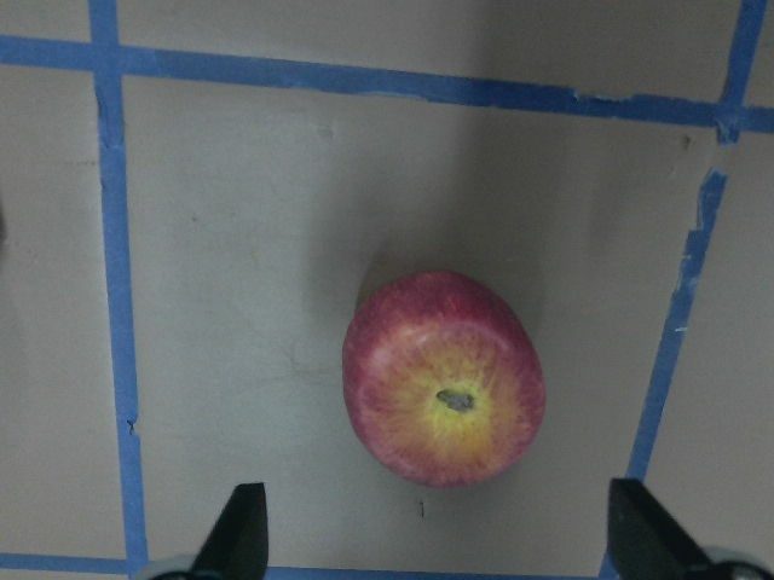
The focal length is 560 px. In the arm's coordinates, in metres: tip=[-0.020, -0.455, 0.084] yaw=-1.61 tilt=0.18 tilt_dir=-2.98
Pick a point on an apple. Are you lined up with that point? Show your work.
Apple: pixel (444, 393)
Going straight down, the gripper lands at: (424, 438)
Error right in the image ≈ 0.007 m
Error up in the image ≈ 0.015 m
Image right, in the arm's axes = (cos(yaw), sin(yaw)) = (cos(-1.61), sin(-1.61)) = (-0.039, -0.999)
Image up, in the arm's axes = (-sin(yaw), cos(yaw)) = (0.999, -0.039)
Move = error right × image right + error up × image up = 0.007 × (-0.039, -0.999) + 0.015 × (0.999, -0.039) = (0.015, -0.008) m
New position = tip + move = (-0.020, -0.455) + (0.015, -0.008) = (-0.005, -0.463) m
Length of the move = √(0.015² + (-0.008)²) = 0.017 m
Lined up (within 0.02 m)? 0.017 < 0.02, so yes
